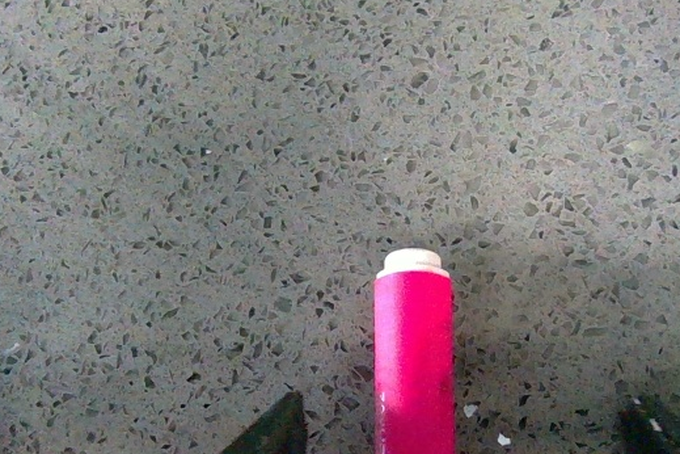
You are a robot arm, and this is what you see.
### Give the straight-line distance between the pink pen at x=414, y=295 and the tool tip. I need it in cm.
2.3

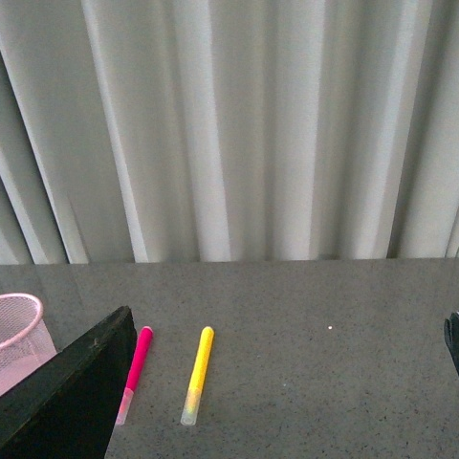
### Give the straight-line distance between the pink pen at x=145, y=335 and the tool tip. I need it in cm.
43.8

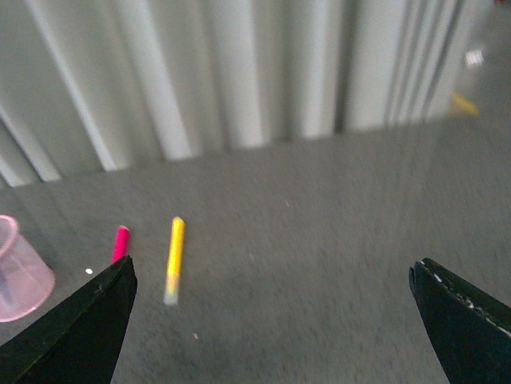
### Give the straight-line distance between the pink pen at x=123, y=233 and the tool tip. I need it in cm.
42.4

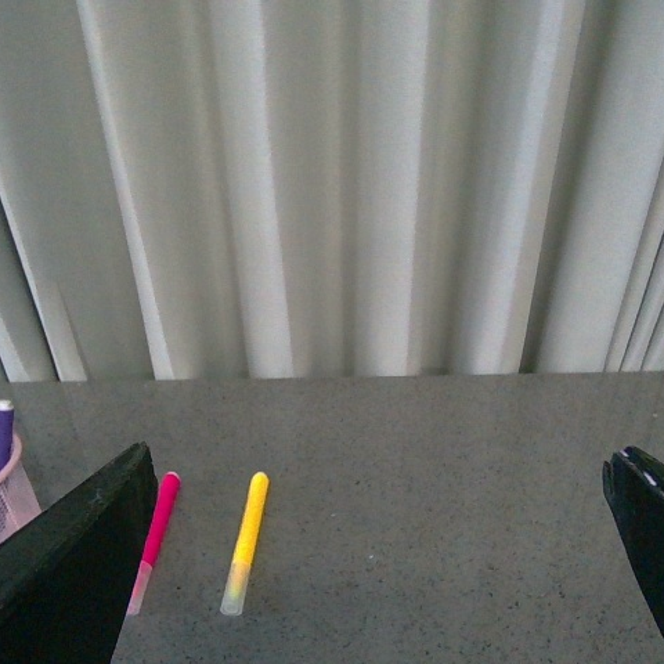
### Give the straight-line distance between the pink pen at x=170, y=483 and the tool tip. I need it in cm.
43.8

